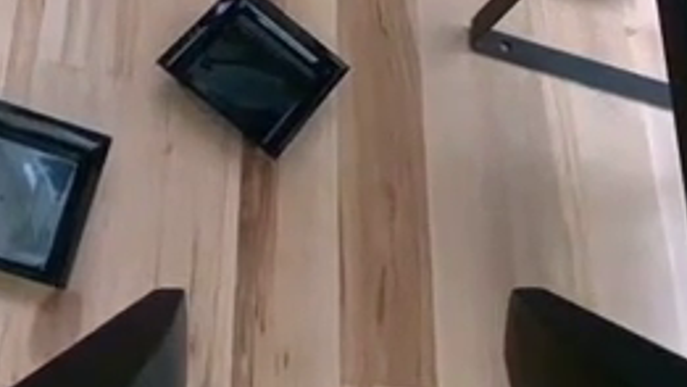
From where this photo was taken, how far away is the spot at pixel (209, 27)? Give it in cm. The spot at pixel (209, 27) sits about 35.3 cm away.
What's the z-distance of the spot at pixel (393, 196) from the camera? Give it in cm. It's roughly 37.8 cm from the lens.
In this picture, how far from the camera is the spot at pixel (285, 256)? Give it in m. Somewhere near 0.345 m.
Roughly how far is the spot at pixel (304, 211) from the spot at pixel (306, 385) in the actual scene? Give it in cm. Estimated: 7.2 cm.
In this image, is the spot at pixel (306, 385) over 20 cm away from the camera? yes
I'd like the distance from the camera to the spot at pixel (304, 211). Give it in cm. Roughly 35.6 cm.
